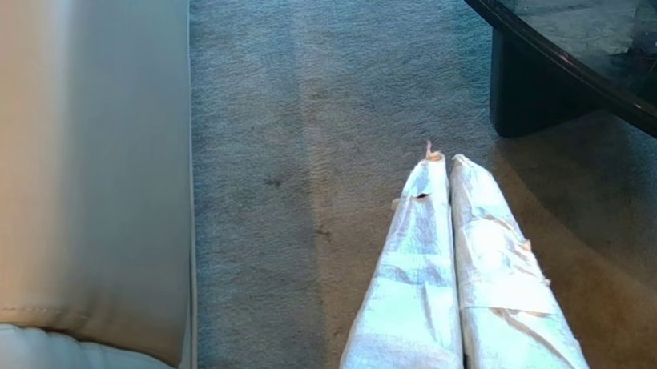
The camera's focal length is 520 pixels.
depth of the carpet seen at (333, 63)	900 millimeters
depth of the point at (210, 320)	724 millimeters
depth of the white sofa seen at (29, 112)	368 millimeters
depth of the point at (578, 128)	790 millimeters
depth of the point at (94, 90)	416 millimeters
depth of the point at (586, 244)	706 millimeters
